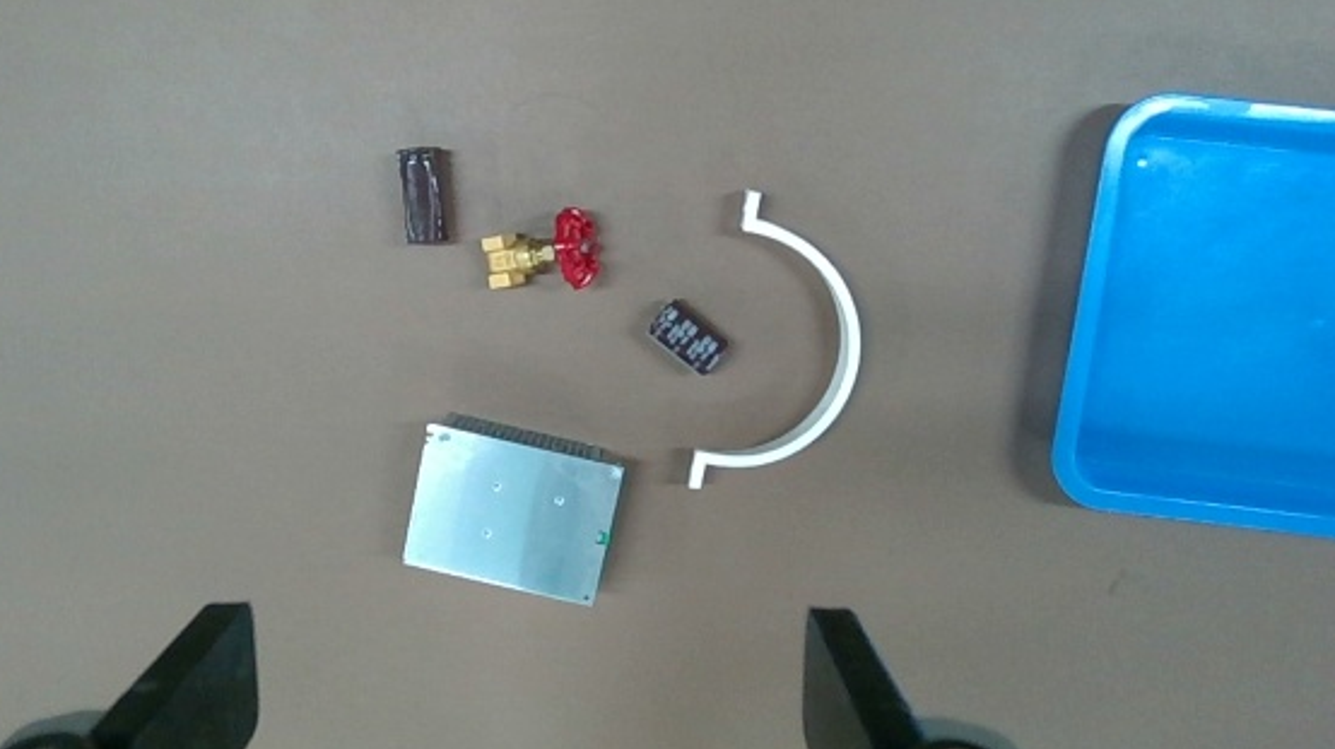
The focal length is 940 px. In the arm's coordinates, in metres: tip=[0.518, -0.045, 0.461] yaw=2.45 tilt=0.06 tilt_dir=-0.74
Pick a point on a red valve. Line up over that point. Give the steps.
Red valve: at (577, 246)
Spot straight below the gripper: (613, 339)
Offset right in the picture ≈ -0.020 m
Offset up in the picture ≈ 0.064 m
Picture right, in the arm's axes = (cos(yaw), sin(yaw)) = (cos(2.45), sin(2.45)) = (-0.770, 0.638)
Picture up, in the arm's axes = (-sin(yaw), cos(yaw)) = (-0.638, -0.770)
Move = offset right * picture right + offset up * picture up = -0.020 * (-0.770, 0.638) + 0.064 * (-0.638, -0.770) = (-0.025, -0.062) m
Target = tip + move = (0.518, -0.045) + (-0.025, -0.062) = (0.493, -0.107) m
Distance to move = sqrt((-0.025)^2 + (-0.062)^2) = 0.067 m
Lined up before moving (within 0.02 m)? 0.067 >= 0.02, so no
